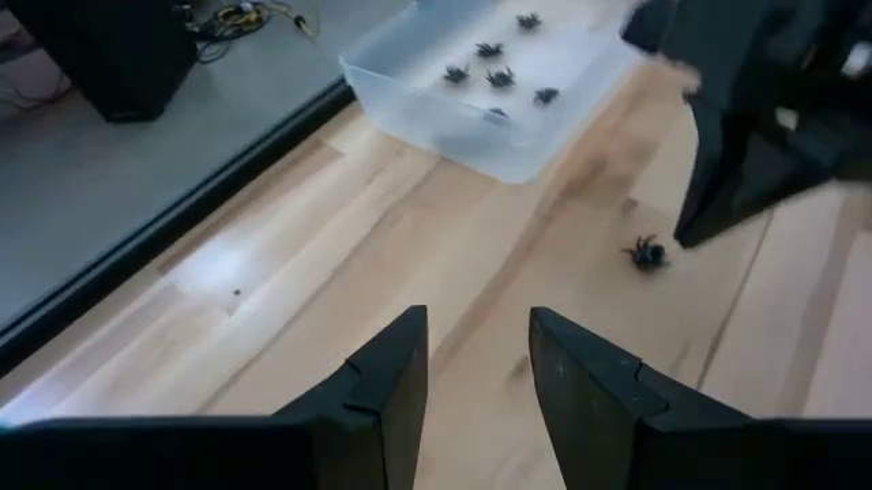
> Given the gripper's current pointing direction, how far ahead of the fingertips is the small black plastic spider located at (488, 49)? I need it in centimetres. Digits only.
39.5
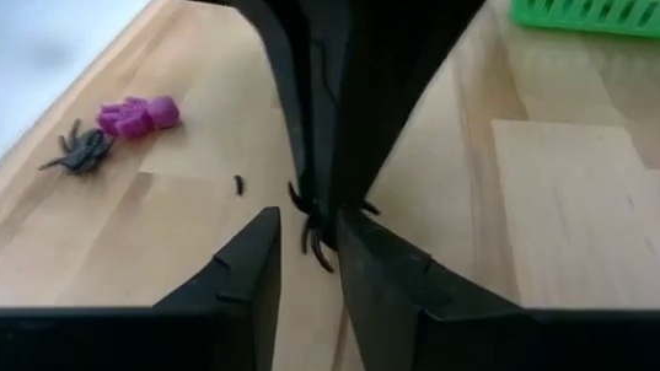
> Given the gripper's current pointing direction, how far ahead of the fingertips is the black spider located at (86, 148)? I need it in centimetres. Digits only.
5.8
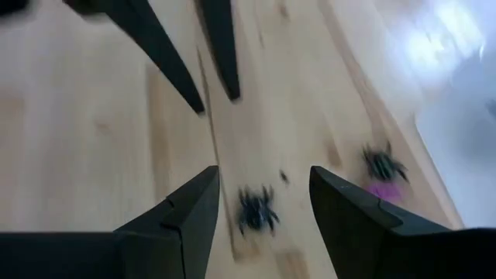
> Given the gripper's current pointing direction, how far ahead of the fingertips is the black plastic spider located at (256, 216)? I need it in centimetres. Digits only.
3.9
